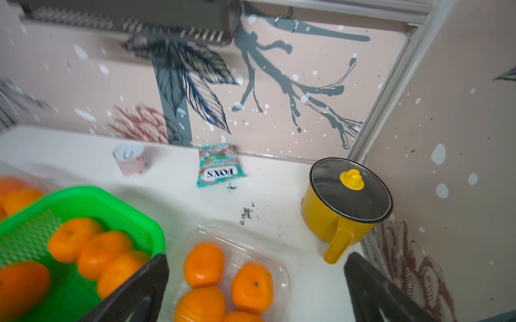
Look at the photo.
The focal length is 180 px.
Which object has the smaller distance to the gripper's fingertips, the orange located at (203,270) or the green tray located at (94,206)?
the orange
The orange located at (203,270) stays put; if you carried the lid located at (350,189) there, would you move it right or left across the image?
left
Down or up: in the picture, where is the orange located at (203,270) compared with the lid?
down
